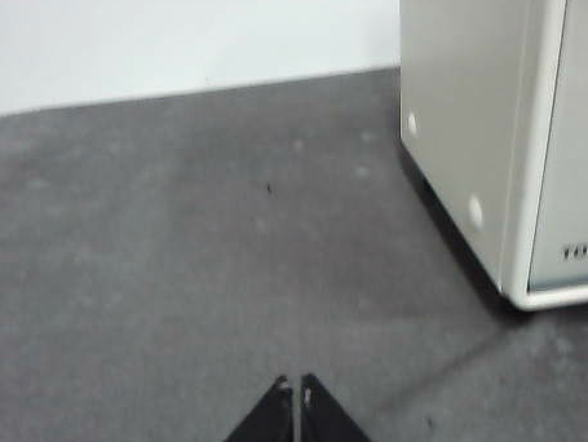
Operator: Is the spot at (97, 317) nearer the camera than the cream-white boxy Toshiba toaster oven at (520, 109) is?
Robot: no
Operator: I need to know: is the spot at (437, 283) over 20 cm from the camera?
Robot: yes
